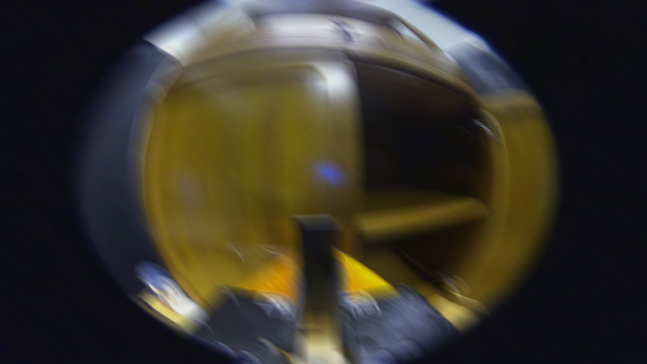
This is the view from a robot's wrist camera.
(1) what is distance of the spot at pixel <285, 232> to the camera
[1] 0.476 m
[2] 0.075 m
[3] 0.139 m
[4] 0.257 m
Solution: [3]
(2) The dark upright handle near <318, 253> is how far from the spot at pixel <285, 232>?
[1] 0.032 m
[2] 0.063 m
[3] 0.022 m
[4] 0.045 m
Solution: [4]
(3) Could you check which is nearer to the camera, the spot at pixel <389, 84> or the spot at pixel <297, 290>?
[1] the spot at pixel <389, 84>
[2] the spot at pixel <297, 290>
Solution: [2]
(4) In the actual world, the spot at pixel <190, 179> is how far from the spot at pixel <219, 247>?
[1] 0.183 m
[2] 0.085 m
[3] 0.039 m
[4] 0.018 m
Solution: [2]
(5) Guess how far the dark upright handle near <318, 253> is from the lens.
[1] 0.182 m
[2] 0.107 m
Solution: [2]
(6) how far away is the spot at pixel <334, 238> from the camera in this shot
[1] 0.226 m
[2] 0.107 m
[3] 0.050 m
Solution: [2]
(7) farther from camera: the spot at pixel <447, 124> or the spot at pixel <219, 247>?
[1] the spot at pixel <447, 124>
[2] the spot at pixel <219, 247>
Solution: [1]
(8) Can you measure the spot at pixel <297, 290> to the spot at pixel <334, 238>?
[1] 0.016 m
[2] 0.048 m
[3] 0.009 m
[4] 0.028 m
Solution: [2]
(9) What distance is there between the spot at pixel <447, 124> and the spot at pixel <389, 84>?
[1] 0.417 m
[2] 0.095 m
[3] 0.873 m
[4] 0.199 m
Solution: [4]
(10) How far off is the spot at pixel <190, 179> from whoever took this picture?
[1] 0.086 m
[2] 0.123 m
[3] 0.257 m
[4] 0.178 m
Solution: [2]
